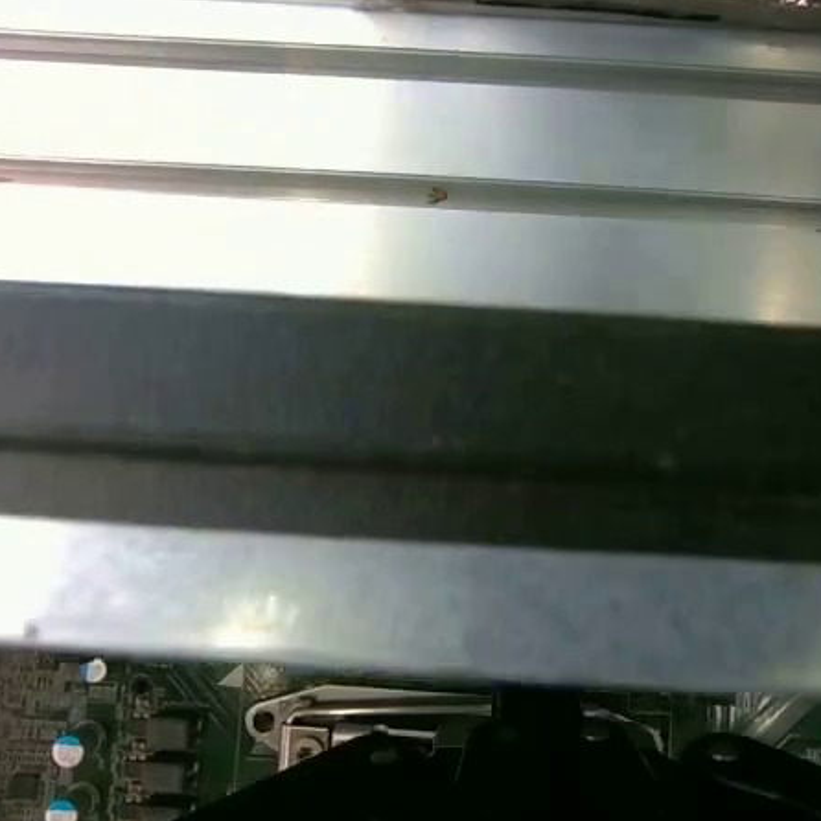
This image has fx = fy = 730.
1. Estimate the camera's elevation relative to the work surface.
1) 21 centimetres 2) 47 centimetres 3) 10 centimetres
1
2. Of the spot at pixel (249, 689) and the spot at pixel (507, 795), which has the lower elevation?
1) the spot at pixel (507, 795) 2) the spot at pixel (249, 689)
2
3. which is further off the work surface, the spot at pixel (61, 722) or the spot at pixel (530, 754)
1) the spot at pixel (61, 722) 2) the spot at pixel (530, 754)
2
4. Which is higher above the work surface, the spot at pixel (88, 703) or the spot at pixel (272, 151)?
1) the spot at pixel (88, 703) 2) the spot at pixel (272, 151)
1
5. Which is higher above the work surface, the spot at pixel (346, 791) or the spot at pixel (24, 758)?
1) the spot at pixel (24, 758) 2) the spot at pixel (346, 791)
2
